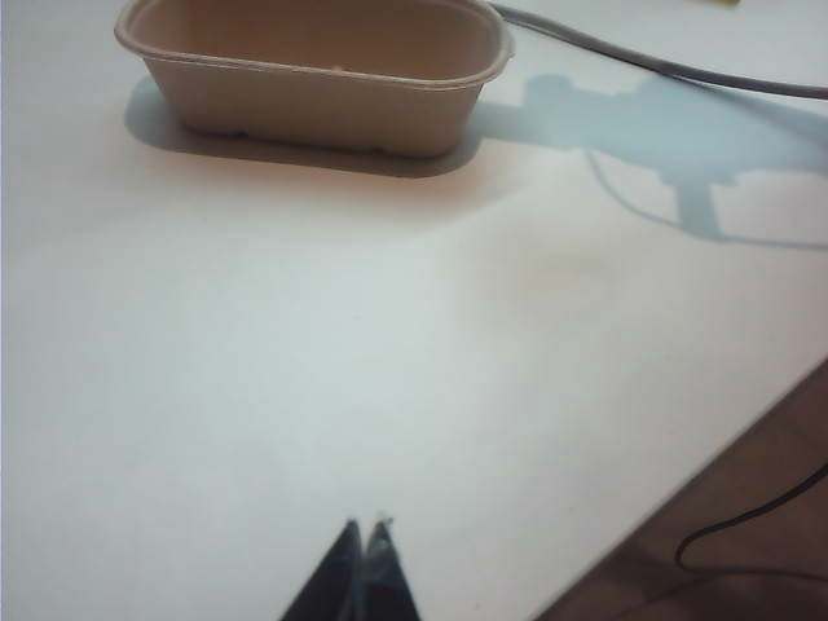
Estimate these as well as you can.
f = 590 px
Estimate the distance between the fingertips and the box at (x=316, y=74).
8.8 inches
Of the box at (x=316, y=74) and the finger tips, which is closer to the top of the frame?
the box at (x=316, y=74)
